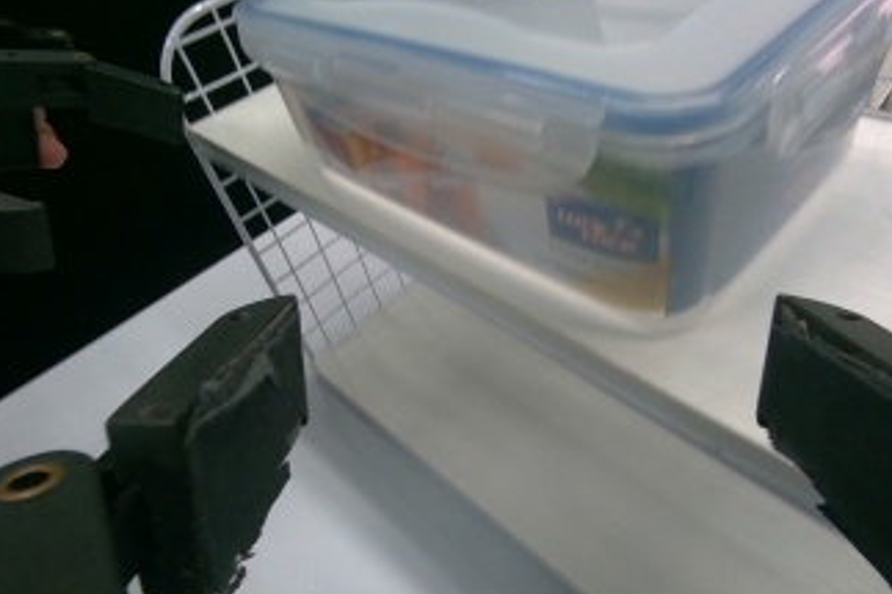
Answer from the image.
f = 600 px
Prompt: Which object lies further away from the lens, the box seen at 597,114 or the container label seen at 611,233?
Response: The container label is more distant.

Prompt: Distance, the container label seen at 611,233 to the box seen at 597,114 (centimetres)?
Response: Close to 3.4 centimetres.

